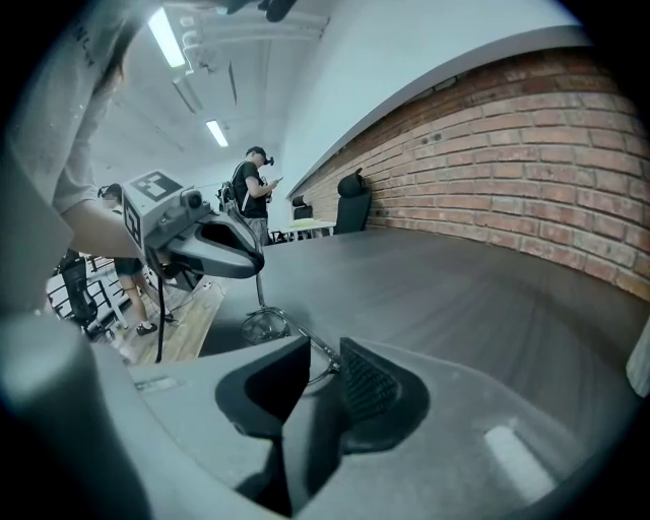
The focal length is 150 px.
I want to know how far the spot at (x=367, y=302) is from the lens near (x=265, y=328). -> 14.2cm.
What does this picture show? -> It shows a wide-angle view from a gripper at a dark table, with a metal wire utensil, another gripper device, a brick wall and people in the room.
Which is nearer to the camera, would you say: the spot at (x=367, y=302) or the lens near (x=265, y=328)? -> The lens near (x=265, y=328).
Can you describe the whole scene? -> A gripper with two black fingers is in the foreground over a dark table, with a metal wire utensil at its fingertips. A second handheld gripper device with a black and white marker is on the left, near someone's arm. Behind them are a red brick wall, black chairs and a person in dark clothes with a device on their head, under bright ceiling lights.
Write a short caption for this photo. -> A gripper with black fingers holds a wire utensil over a dark table beside a brick wall.
